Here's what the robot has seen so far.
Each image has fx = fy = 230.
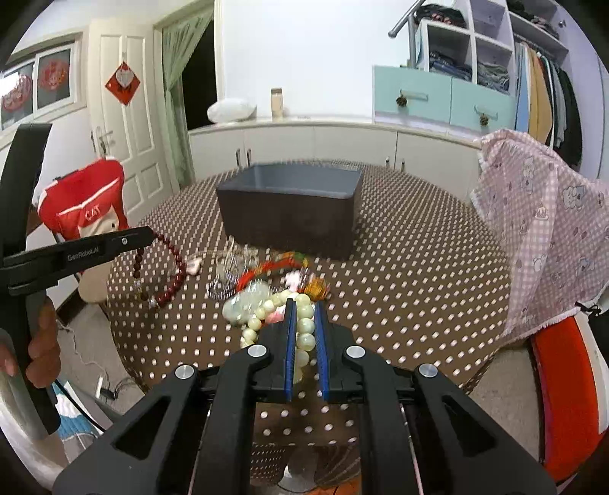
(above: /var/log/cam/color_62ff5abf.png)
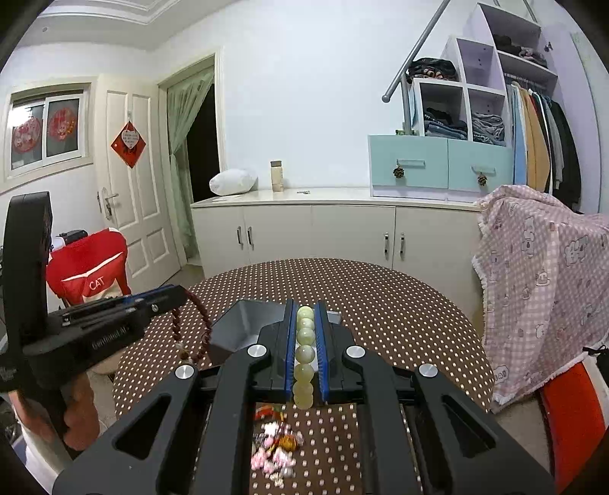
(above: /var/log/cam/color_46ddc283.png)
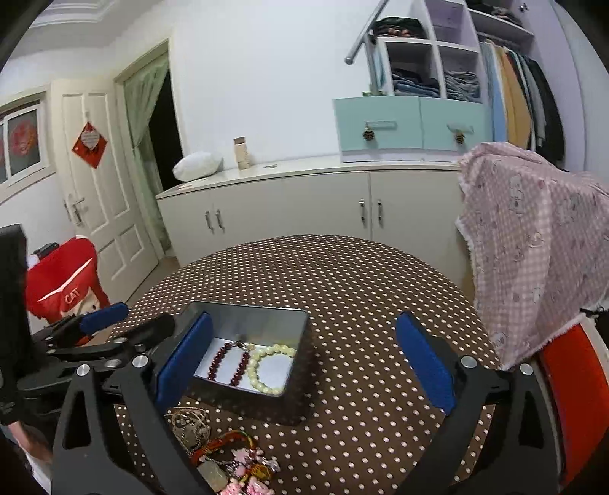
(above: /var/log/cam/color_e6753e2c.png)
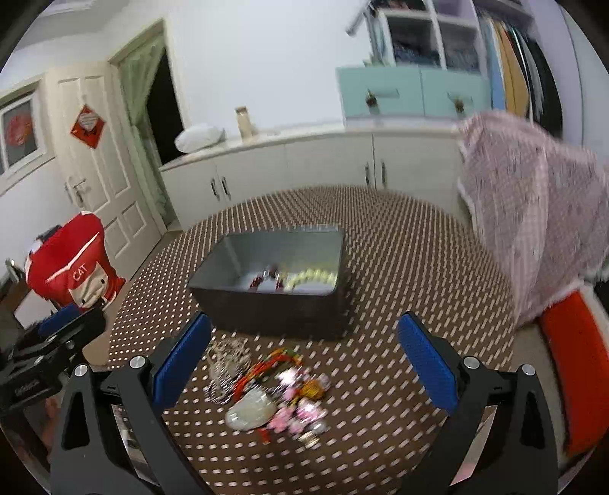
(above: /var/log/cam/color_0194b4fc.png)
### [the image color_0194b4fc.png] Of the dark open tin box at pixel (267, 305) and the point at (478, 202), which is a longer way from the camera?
The point at (478, 202).

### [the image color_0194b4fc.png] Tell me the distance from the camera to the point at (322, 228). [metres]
About 0.248 m.

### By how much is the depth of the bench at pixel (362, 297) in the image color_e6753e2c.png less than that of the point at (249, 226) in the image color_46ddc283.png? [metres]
0.887 m.

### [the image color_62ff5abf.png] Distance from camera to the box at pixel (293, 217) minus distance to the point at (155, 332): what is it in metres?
About 0.061 m.

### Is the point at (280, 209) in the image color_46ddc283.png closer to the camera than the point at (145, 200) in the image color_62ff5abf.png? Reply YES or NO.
YES.

